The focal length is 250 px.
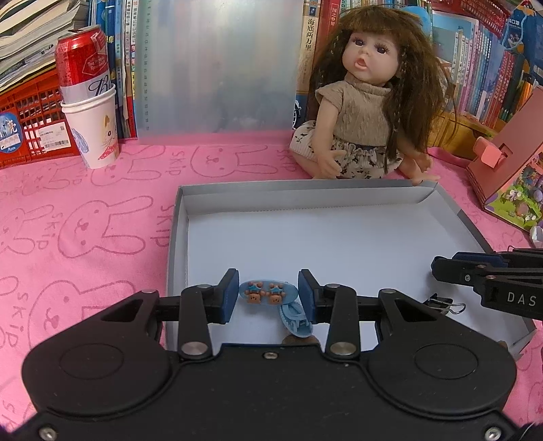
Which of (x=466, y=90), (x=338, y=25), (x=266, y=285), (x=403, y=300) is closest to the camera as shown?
(x=403, y=300)

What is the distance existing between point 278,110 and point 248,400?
0.354 metres

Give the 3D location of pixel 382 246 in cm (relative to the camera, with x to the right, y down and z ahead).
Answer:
(10.7, 3.1, 22.4)

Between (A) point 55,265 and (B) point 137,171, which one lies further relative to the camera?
(B) point 137,171

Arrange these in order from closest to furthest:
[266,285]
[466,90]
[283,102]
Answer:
[266,285], [283,102], [466,90]

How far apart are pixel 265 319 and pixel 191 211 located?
11.7cm

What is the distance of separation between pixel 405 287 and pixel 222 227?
169mm

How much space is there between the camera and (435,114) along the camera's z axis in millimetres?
249

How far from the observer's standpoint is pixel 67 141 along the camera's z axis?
0.282 meters

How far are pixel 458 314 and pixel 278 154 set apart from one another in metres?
0.284

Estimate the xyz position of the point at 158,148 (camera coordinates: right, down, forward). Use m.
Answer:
(-0.153, -0.090, 0.316)

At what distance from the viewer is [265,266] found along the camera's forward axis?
195 millimetres

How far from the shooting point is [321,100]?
27.8 centimetres

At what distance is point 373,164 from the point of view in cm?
31.4

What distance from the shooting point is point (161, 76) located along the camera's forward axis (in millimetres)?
288

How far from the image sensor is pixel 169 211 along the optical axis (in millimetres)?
232

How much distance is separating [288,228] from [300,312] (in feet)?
0.308

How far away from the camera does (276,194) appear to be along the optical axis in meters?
0.233

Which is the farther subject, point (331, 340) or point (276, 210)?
point (276, 210)

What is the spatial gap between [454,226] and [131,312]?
31.7 centimetres

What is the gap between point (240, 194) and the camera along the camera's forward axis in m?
0.225

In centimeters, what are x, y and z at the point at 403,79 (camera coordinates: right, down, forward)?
(15.5, -15.7, 23.5)

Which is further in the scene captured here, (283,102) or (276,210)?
(283,102)
